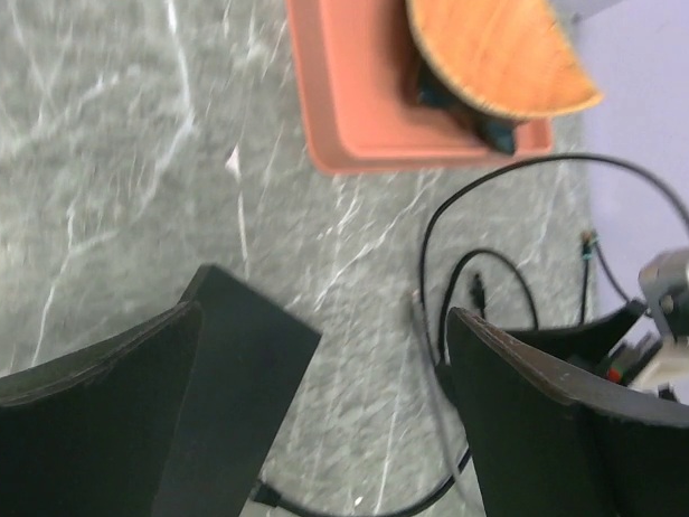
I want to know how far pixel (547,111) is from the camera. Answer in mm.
approximately 410 mm
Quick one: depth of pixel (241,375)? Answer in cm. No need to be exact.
approximately 28 cm
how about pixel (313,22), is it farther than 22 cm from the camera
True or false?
true
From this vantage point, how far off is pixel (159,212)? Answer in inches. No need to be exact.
approximately 11 in
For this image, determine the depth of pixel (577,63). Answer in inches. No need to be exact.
approximately 17 in
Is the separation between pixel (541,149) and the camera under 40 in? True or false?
true
